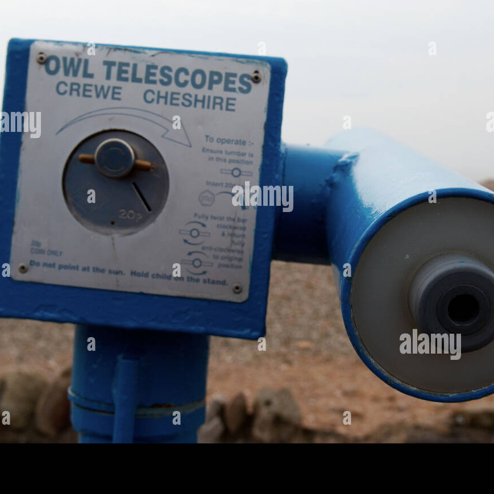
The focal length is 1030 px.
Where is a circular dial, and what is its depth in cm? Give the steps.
Location: (115, 182)
Edge pixels: (66, 162), (164, 203)
Span in the image = sqrt((164 - 66)**2 + (203 - 162)**2) = 106 px
Real span ~ 8.0 cm
Distance from the camera = focal length * real span / span in the image = 1030 * 8.0 / 106 = 77.7 cm
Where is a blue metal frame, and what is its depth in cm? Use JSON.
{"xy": [121, 301], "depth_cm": 77.3}
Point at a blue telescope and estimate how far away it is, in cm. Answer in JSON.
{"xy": [212, 248], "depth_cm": 76.8}
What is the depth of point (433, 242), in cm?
67.5
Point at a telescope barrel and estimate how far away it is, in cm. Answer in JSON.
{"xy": [422, 265], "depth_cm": 67.6}
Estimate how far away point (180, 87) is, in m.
0.768
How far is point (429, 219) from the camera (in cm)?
67.2
